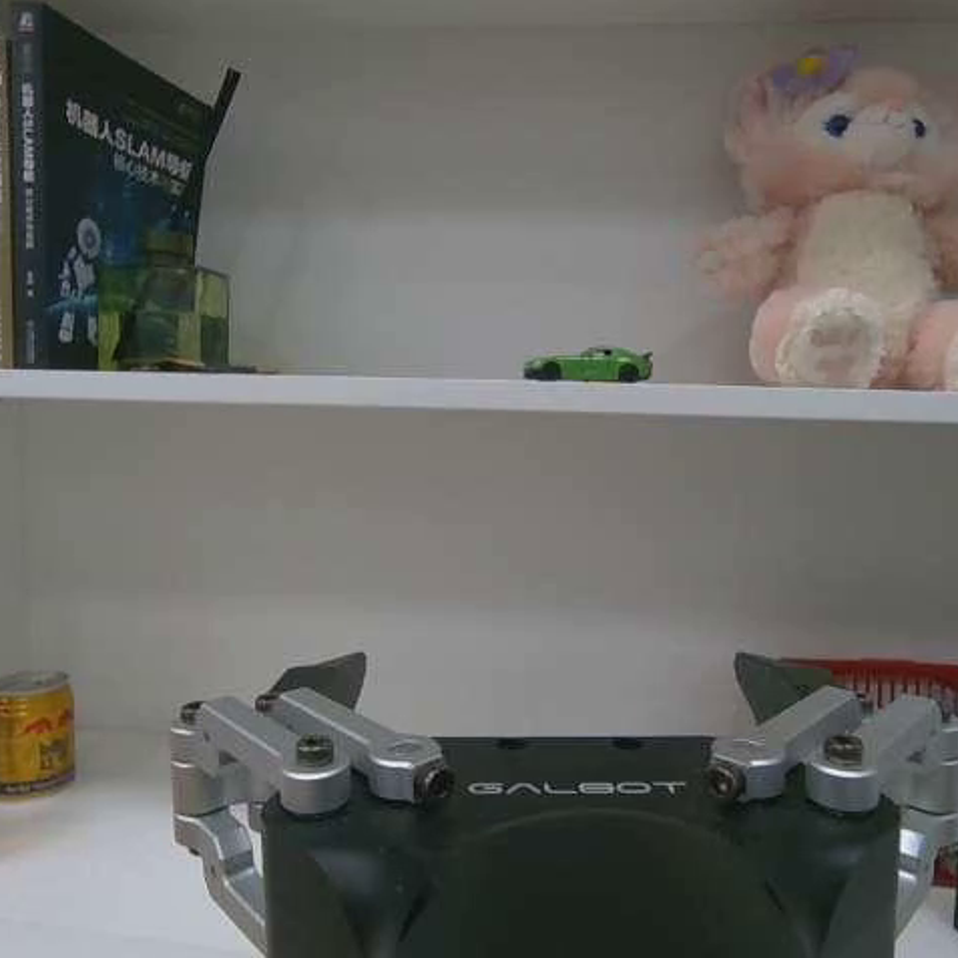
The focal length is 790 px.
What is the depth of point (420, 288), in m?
0.72
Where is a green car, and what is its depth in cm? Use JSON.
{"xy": [591, 366], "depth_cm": 49.6}
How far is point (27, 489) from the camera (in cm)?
77.3
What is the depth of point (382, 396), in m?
0.49
